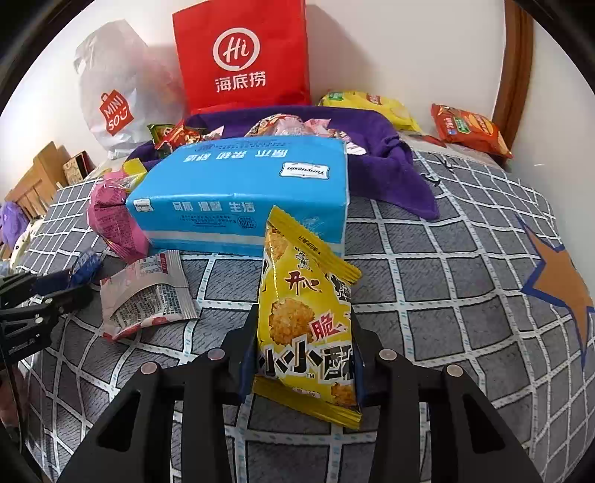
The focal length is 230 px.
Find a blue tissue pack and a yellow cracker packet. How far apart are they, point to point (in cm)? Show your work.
Blue tissue pack: at (209, 198), depth ~ 11.9 cm
Yellow cracker packet: at (304, 297), depth ~ 8.8 cm
Offset in the image plane ~ 7.1 cm
Depth offset = 11.9 - 8.8 = 3.1 cm
Total distance = sqrt(offset in the image plane**2 + depth offset**2) = sqrt(7.1**2 + 3.1**2) = 7.7 cm
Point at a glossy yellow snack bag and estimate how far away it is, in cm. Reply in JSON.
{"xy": [356, 99], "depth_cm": 33.2}
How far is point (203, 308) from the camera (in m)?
0.132
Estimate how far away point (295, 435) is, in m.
0.078
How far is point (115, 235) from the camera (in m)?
0.144
